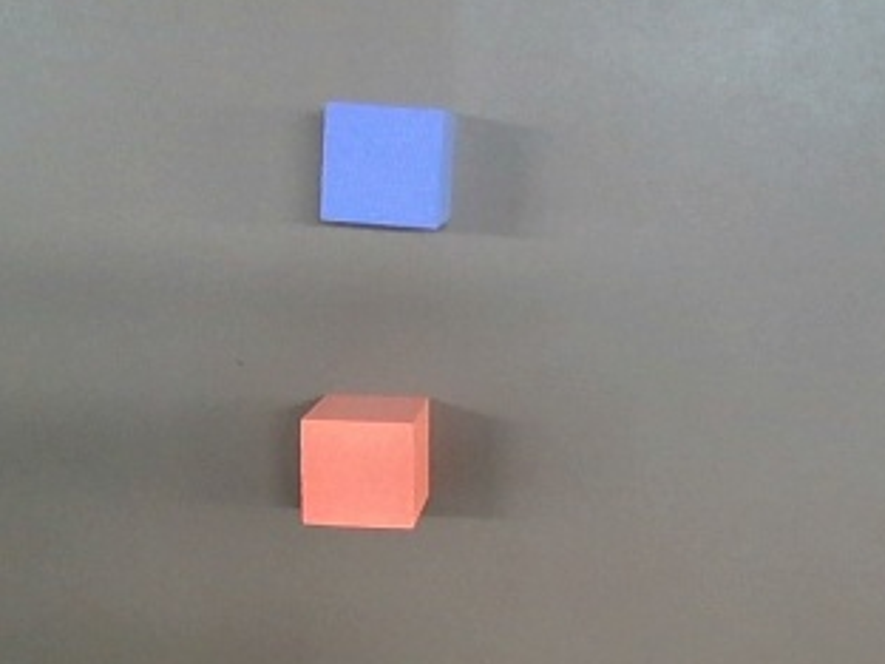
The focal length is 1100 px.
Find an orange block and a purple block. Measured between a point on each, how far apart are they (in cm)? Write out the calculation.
Orange block: at (364, 463), depth ≈ 59.5 cm
Purple block: at (384, 166), depth ≈ 56.1 cm
Gap in the image plane ≈ 15.6 cm
Depth gap = 59.5 − 56.1 = 3.4 cm
Straight-line distance = √(gap in the image plane² + depth gap²) = √(15.6² + 3.4²) = 16.0 cm
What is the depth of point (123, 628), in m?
0.69
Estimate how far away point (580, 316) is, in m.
0.64
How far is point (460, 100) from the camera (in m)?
0.61
